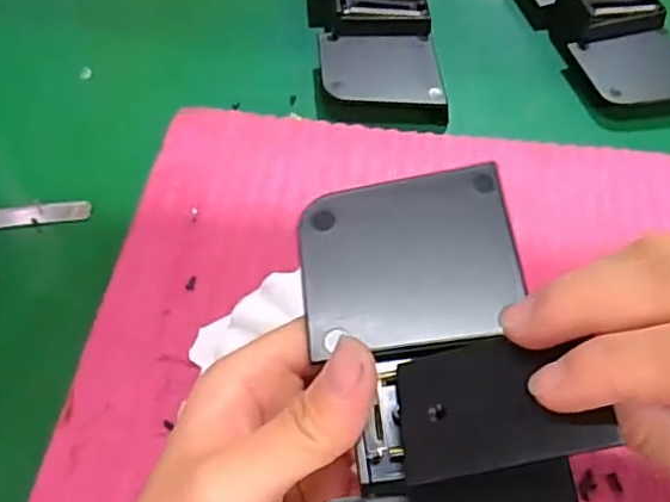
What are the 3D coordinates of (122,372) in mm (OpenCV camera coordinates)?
(-93, 53, 312)

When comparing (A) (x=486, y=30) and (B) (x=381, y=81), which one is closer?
(B) (x=381, y=81)

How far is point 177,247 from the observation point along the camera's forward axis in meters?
0.351

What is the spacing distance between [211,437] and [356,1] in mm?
322

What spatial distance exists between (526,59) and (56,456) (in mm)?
359

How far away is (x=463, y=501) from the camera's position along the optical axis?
0.194 meters

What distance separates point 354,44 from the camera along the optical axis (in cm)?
42.8

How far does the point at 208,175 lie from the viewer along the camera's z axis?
15.00 inches

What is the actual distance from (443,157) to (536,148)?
0.054 metres

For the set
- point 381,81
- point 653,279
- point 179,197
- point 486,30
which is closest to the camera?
point 653,279

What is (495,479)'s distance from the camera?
19.5 centimetres

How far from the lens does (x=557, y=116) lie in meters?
0.429

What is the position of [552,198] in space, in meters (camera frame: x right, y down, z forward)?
(0.118, -0.029, 0.377)

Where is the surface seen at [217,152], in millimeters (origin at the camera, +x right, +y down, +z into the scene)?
(-63, -54, 391)

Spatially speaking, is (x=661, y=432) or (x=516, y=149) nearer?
(x=661, y=432)

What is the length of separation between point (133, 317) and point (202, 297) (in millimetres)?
32

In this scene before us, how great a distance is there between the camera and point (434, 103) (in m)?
0.412

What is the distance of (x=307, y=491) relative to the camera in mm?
233

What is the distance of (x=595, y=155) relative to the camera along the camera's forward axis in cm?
39.5

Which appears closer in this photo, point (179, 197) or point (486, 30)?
point (179, 197)

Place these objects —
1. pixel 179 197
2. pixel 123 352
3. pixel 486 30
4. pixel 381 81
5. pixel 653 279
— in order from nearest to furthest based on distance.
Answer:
pixel 653 279 → pixel 123 352 → pixel 179 197 → pixel 381 81 → pixel 486 30

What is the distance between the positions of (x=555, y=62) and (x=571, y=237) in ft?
0.489

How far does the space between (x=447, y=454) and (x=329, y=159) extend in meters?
0.236
